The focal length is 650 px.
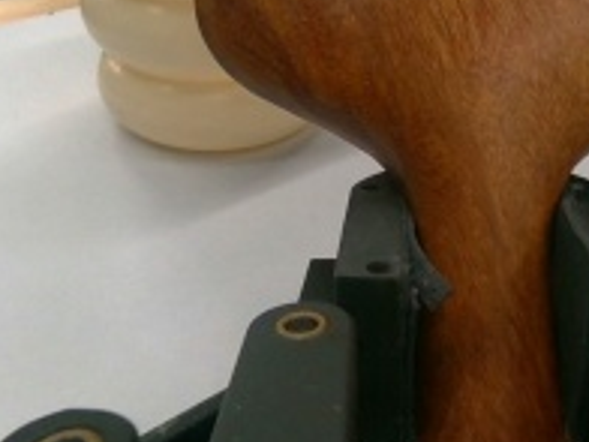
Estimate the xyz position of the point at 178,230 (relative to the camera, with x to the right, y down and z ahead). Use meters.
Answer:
(-0.041, 0.003, 0.248)

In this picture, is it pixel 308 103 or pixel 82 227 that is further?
pixel 82 227

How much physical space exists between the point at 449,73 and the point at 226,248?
16.9 centimetres

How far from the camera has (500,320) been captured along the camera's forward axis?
0.249ft

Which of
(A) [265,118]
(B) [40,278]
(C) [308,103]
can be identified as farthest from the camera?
(A) [265,118]

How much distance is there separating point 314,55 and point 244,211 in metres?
0.174

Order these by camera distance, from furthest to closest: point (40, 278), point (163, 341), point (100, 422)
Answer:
point (40, 278)
point (163, 341)
point (100, 422)

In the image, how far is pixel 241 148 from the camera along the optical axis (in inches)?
11.13

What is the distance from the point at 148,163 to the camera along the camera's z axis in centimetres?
28.3

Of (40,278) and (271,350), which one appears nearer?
(271,350)

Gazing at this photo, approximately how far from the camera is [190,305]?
217 mm

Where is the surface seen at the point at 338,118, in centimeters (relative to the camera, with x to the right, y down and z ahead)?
(0.6, -1.4, 8.8)

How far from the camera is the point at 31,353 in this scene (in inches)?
8.11

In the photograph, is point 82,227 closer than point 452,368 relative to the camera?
No

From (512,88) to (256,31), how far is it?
1.31 inches

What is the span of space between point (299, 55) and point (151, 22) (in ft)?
0.606

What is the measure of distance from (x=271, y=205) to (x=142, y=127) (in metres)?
0.069

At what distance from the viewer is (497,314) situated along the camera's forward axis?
0.076m

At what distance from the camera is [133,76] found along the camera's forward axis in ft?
0.906

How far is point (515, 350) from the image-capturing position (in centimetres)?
7.6

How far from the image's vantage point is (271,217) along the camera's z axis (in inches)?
9.87

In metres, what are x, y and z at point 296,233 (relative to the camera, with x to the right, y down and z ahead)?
(0.002, 0.004, 0.244)

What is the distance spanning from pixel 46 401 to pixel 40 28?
0.883ft
